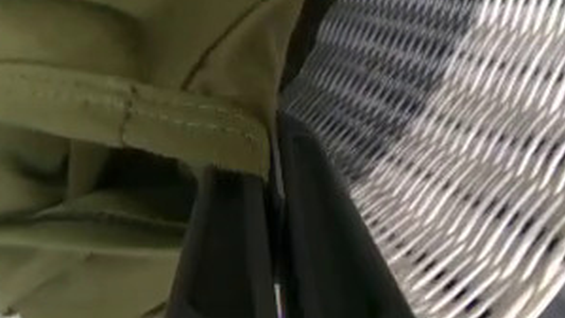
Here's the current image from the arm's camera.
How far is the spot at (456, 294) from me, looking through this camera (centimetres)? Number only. 30.2
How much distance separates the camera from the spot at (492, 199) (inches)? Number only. 12.6
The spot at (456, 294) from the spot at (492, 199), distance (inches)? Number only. 2.1
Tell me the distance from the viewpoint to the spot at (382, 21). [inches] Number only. 17.5
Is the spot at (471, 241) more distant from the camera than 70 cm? nope
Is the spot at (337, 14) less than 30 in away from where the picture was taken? yep
